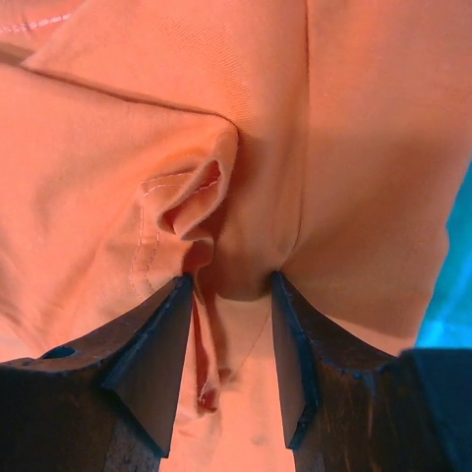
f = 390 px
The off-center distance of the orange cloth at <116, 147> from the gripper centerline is 3.9 cm to the left.
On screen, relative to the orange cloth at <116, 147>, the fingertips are lower.
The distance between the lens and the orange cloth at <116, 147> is 13.3 cm.
